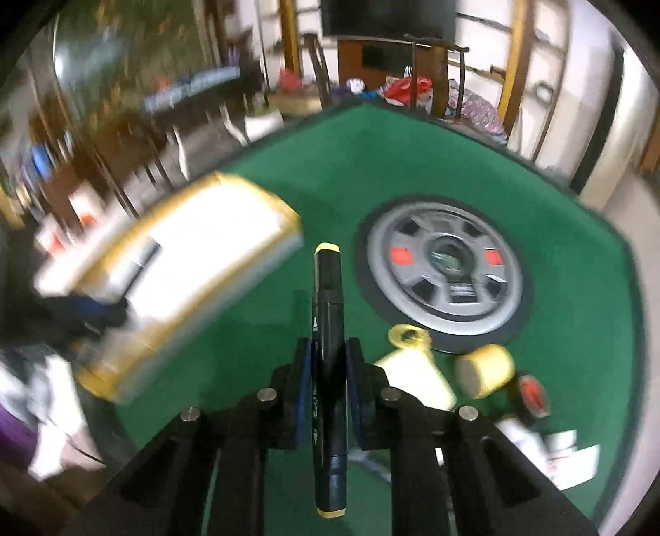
Operator: Tell me the distance from the viewpoint to the surface at (241, 113). No need to be exact.
Robot: around 2398 mm
Operator: Tell me the distance from the viewpoint to the surface at (460, 351). No need to be exact.
Robot: around 210 mm
Operator: Tell me the distance from the viewpoint to the surface at (208, 118). No need to be exact.
Robot: around 1825 mm
Operator: Tell me the distance from the viewpoint to the surface at (328, 486). No need to be exact.
Robot: around 80 mm
